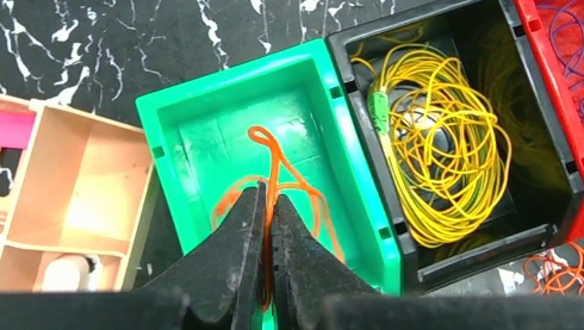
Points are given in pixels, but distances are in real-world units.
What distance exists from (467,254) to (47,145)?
0.276 m

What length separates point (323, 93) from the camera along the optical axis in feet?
1.033

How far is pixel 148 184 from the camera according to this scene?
1.116 ft

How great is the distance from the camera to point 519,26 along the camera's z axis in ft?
1.043

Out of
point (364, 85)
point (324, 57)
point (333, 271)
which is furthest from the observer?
point (364, 85)

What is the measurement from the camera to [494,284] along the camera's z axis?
392 millimetres

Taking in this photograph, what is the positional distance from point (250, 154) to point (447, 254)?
15.3 centimetres

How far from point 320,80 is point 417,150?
10.1 cm

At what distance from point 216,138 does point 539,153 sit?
0.719 ft

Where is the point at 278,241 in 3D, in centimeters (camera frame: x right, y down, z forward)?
(-0.3, 1.5, 10.3)

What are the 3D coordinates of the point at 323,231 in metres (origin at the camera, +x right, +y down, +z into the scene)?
(0.023, 0.048, 0.381)

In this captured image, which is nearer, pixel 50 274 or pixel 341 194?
pixel 50 274

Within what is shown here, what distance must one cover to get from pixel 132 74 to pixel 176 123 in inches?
2.31

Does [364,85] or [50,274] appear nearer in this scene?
[50,274]

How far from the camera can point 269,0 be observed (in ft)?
1.275

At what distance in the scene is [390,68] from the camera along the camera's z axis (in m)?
0.354

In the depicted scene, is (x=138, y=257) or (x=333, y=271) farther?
(x=138, y=257)

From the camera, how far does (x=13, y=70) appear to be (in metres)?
0.376

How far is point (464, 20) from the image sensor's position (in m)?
0.355

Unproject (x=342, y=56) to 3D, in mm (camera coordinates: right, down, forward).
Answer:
(30, -65, 308)

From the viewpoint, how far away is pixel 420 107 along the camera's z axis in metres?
0.378

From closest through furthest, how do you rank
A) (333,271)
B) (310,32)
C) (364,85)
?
(333,271)
(364,85)
(310,32)

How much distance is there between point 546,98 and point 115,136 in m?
0.293
